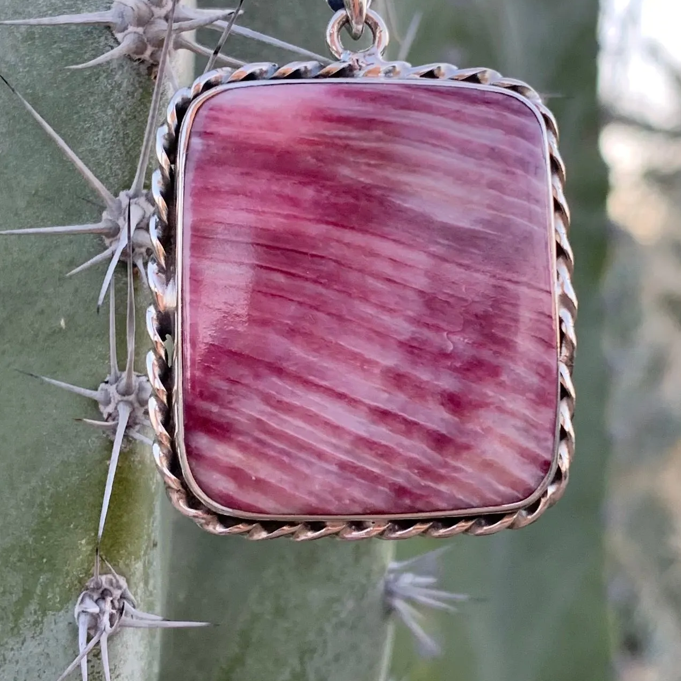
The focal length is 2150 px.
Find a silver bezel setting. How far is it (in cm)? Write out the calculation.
Position in the image: (171, 307)
Edge pixels: (296, 60), (374, 537)
Size in pixels = √((374 − 296)² + (537 − 60)²) = 483 px
Physical size ≈ 4.1 cm
Depth = focal length × physical size / size in pixels = 2150 × 4.1 / 483 = 18.3 cm
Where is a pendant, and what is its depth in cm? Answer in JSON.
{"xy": [361, 288], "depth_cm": 19.0}
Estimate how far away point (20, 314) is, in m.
0.185
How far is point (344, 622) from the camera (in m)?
0.207
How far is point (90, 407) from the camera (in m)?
0.180
